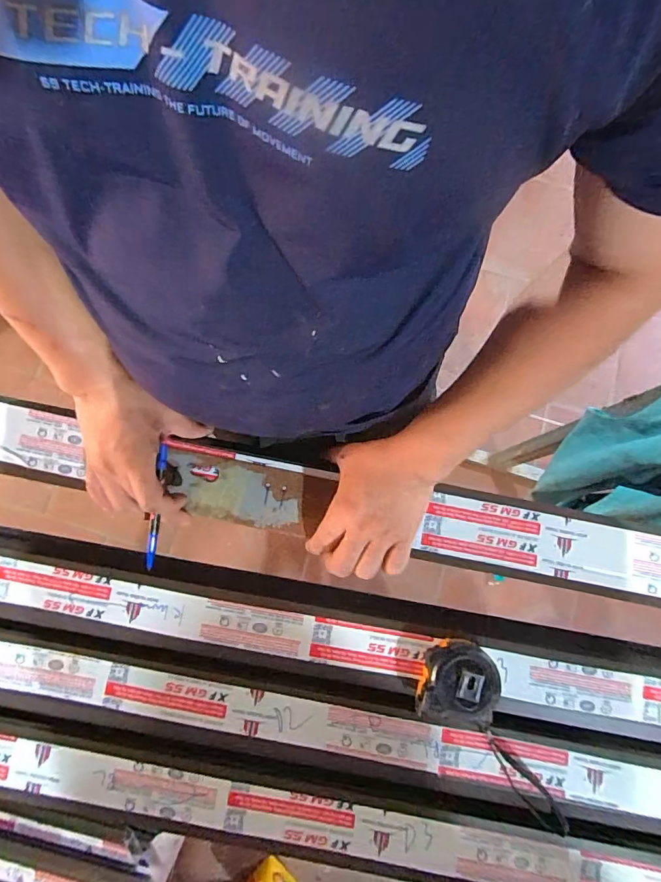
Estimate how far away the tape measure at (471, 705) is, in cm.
44.4
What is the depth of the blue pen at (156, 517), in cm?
46.5
